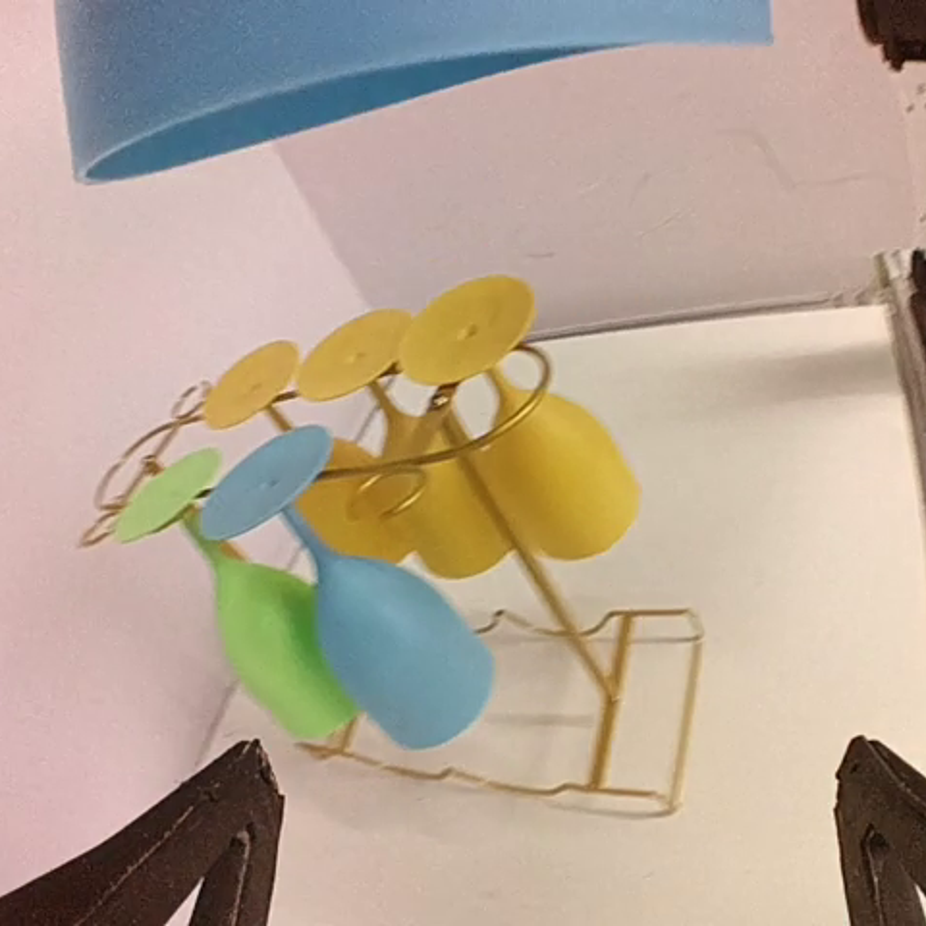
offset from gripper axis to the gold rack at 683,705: right 95 mm / down 302 mm
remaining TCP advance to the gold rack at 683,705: 295 mm
